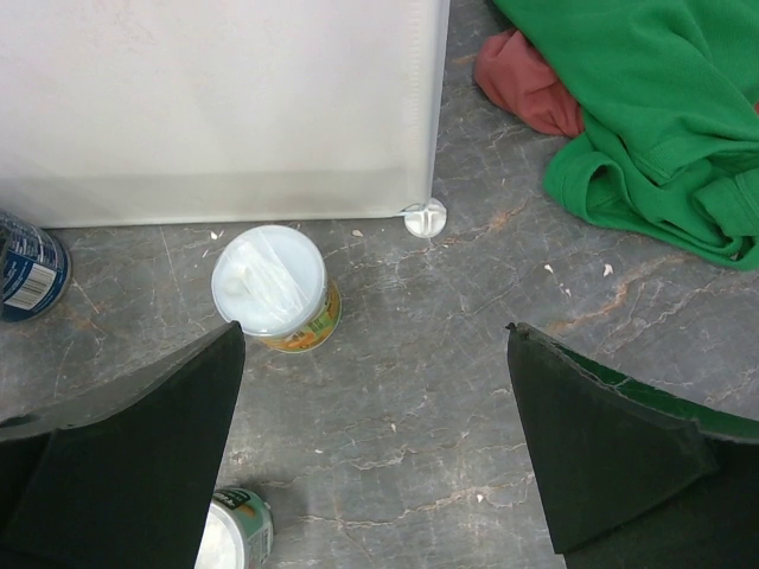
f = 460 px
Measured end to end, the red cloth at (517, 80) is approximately 0.11 m.
